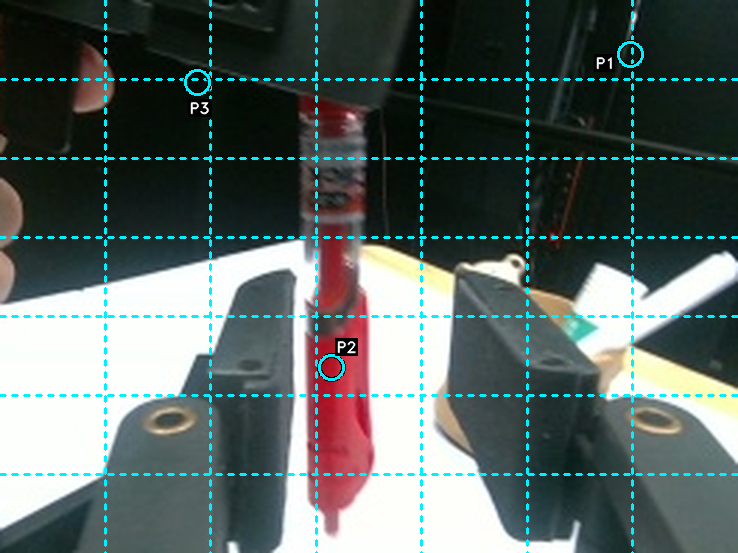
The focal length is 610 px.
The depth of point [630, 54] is 1.9 m.
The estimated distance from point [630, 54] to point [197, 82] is 1.4 m.
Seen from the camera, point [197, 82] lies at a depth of 1.2 m.
